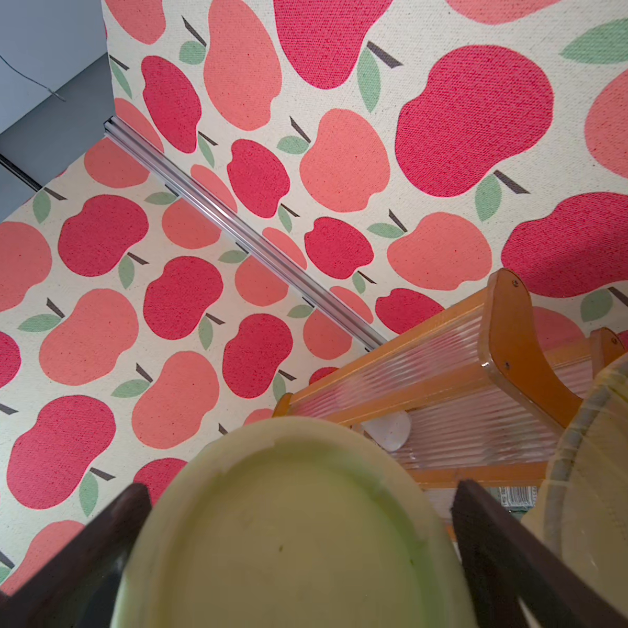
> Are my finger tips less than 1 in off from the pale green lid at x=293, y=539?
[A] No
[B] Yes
B
